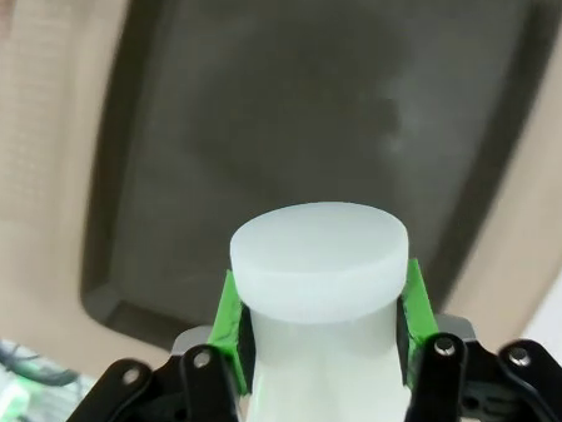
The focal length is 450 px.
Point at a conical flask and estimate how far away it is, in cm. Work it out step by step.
Location: (318, 256)
Opposite edges: (254, 333), (394, 331)
Size in the image = sqrt((394 - 254)^2 + (333 - 331)^2) = 140 px
Physical size: about 4.1 cm
Depth = focal length * physical size / size in the image = 450 * 4.1 / 140 = 13.2 cm
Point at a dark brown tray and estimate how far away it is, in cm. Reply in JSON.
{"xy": [331, 92], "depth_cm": 31.9}
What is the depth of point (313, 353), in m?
0.122
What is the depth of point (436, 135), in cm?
32.9
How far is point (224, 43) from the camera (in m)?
0.307
